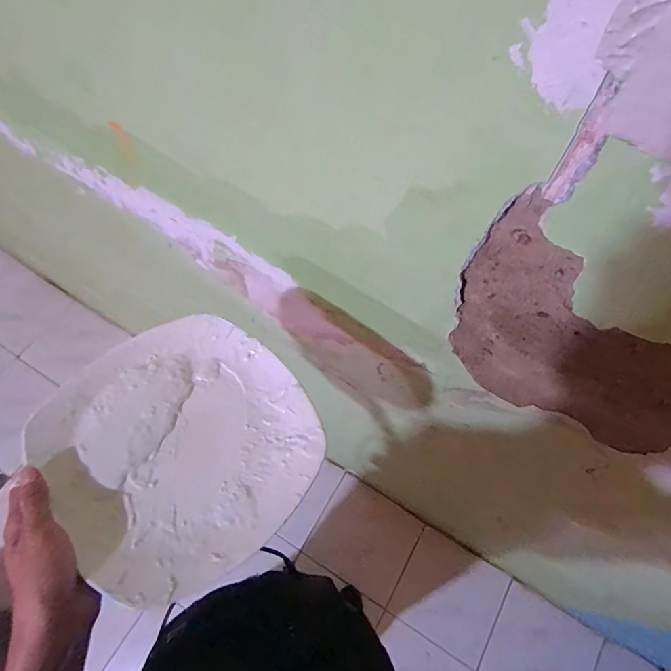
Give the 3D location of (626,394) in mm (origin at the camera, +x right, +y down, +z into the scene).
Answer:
(290, 58, 446)

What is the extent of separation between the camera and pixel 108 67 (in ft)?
1.77

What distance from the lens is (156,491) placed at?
0.40m

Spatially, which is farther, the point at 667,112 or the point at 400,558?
the point at 400,558

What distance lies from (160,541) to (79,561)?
0.06 meters

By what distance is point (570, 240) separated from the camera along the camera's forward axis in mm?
341

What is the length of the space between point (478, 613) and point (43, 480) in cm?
138.4

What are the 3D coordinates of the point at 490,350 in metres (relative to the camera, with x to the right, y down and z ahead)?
(0.178, 0.018, 0.514)

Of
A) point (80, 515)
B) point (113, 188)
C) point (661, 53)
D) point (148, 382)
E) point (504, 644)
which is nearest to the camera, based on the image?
point (661, 53)

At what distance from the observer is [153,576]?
1.154ft

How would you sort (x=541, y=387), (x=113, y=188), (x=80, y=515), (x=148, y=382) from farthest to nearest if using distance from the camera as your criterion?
(x=113, y=188)
(x=541, y=387)
(x=148, y=382)
(x=80, y=515)

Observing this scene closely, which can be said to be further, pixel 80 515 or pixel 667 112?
pixel 80 515

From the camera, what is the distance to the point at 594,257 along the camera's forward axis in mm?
343

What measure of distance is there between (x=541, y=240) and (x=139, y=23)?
1.677 ft

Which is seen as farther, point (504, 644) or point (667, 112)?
point (504, 644)

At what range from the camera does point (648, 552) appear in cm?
72.5

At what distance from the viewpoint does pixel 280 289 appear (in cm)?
66.0

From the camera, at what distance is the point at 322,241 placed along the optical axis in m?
0.52

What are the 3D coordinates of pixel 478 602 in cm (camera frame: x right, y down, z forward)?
(43.5, 80.9, 135.7)

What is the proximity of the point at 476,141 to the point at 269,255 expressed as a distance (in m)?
0.35

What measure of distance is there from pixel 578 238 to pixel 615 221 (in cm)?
2.8

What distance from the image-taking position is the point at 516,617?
4.426 feet

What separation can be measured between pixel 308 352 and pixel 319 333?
9.5 cm
